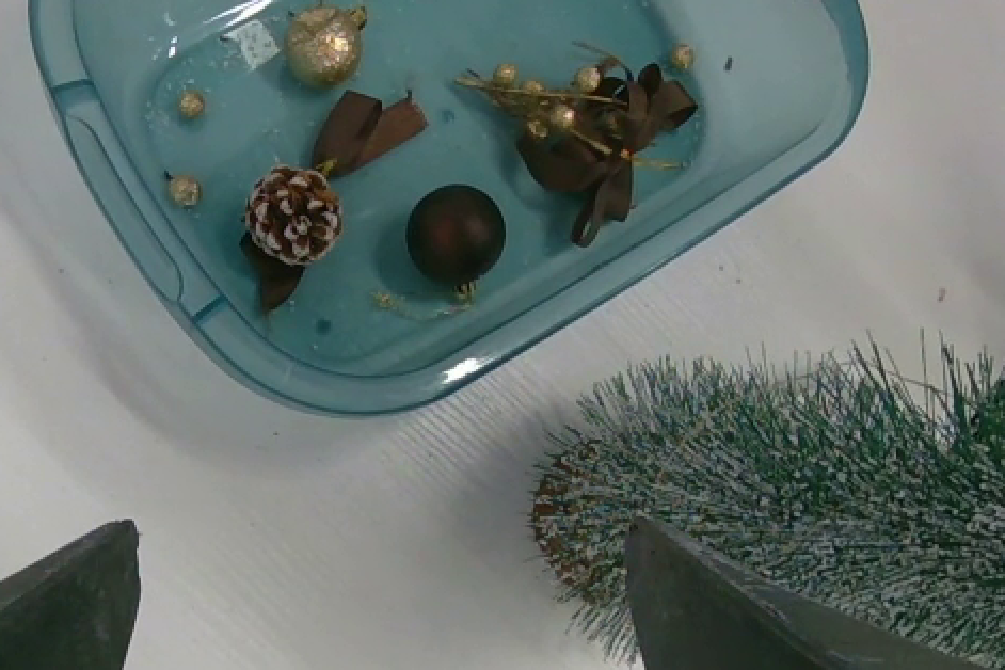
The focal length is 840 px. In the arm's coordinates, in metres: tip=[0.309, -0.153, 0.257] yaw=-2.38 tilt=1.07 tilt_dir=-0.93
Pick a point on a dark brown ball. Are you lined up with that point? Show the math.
Dark brown ball: at (455, 233)
Going straight down, the gripper lands at: (272, 566)
Gap right in the picture ≈ 0.077 m
Gap up in the picture ≈ 0.152 m
Picture right, in the arm's axes = (cos(yaw), sin(yaw)) = (cos(-2.38), sin(-2.38)) = (-0.724, -0.690)
Picture up, in the arm's axes = (-sin(yaw), cos(yaw)) = (0.690, -0.724)
Move = gap right * picture right + gap up * picture up = 0.077 * (-0.724, -0.690) + 0.152 * (0.690, -0.724) = (0.049, -0.163) m
Goal = tip + move = (0.309, -0.153) + (0.049, -0.163) = (0.358, -0.316) m
Distance to move = sqrt(0.049^2 + (-0.163)^2) = 0.170 m
Lined up (within 0.02 m)? 0.170 >= 0.02, so no
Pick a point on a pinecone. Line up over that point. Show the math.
Pinecone: at (293, 222)
Going straight down, the gripper lands at: (272, 566)
Gap right in the picture ≈ 0.003 m
Gap up in the picture ≈ 0.151 m
Picture right, in the arm's axes = (cos(yaw), sin(yaw)) = (cos(-2.38), sin(-2.38)) = (-0.724, -0.690)
Picture up, in the arm's axes = (-sin(yaw), cos(yaw)) = (0.690, -0.724)
Move = gap right * picture right + gap up * picture up = 0.003 * (-0.724, -0.690) + 0.151 * (0.690, -0.724) = (0.102, -0.111) m
Goal = tip + move = (0.309, -0.153) + (0.102, -0.111) = (0.411, -0.264) m
Distance to move = sqrt(0.102^2 + (-0.111)^2) = 0.151 m
Lined up before the move (within 0.02 m)? 0.151 >= 0.02, so no
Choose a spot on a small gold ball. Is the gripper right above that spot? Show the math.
Small gold ball: at (184, 190)
Going straight down, the gripper lands at: (272, 566)
Gap right in the picture ≈ -0.046 m
Gap up in the picture ≈ 0.175 m
Picture right, in the arm's axes = (cos(yaw), sin(yaw)) = (cos(-2.38), sin(-2.38)) = (-0.724, -0.690)
Picture up, in the arm's axes = (-sin(yaw), cos(yaw)) = (0.690, -0.724)
Move = gap right * picture right + gap up * picture up = -0.046 * (-0.724, -0.690) + 0.175 * (0.690, -0.724) = (0.154, -0.095) m
Goal = tip + move = (0.309, -0.153) + (0.154, -0.095) = (0.463, -0.248) m
Distance to move = sqrt(0.154^2 + (-0.095)^2) = 0.181 m
Lined up (within 0.02 m)? 0.181 >= 0.02, so no
